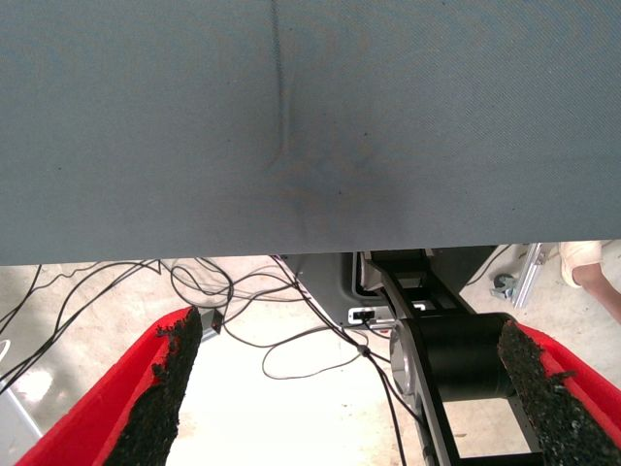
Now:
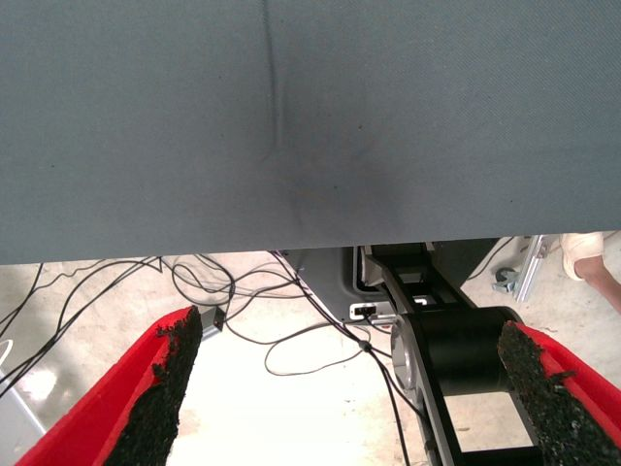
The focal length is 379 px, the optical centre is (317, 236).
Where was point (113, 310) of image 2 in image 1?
[110, 311]
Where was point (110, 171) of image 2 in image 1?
[116, 174]
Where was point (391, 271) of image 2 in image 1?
[390, 276]
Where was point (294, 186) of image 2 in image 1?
[299, 192]
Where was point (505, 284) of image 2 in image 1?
[503, 291]
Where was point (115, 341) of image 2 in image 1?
[113, 342]
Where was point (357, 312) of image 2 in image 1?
[355, 316]
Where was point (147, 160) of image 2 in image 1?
[153, 164]
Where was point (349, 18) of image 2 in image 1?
[357, 28]
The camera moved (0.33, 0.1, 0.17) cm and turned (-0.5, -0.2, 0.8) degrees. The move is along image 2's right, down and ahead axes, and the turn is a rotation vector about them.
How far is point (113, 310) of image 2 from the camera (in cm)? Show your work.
Match in image 1: (110, 311)
Lens distortion: small
Corrected for the turn = (110, 311) rotated by (0.5, 0.2, -0.8) degrees = (113, 310)
Parallax in x = 113 - 113 = 0 px, too small to triangulate
Estimated depth ≈ 136.0 cm
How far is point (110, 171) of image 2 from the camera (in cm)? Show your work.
Match in image 1: (116, 174)
Lens distortion: small
Corrected for the turn = (116, 174) rotated by (0.5, 0.2, -0.8) degrees = (117, 174)
Parallax in x = 117 - 110 = 7 px, too small to triangulate
Estimated depth ≈ 21.3 cm
